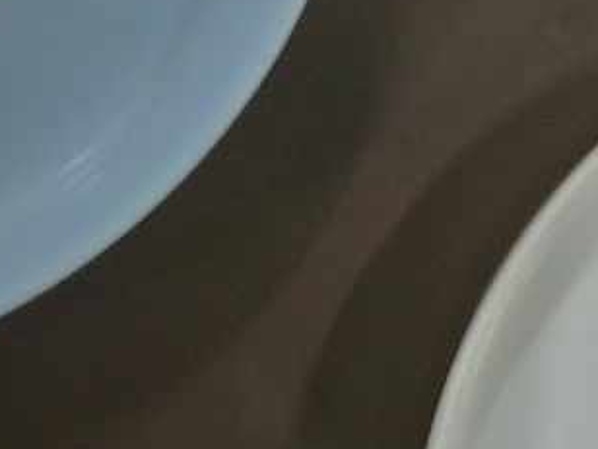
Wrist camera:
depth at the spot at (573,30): 150 millimetres
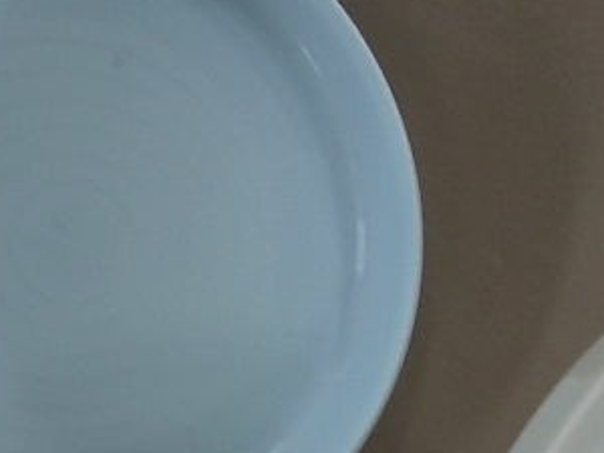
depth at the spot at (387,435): 290 millimetres
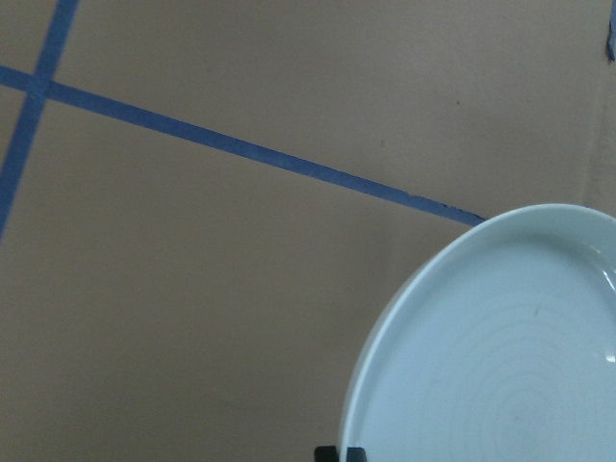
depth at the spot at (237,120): 280 millimetres
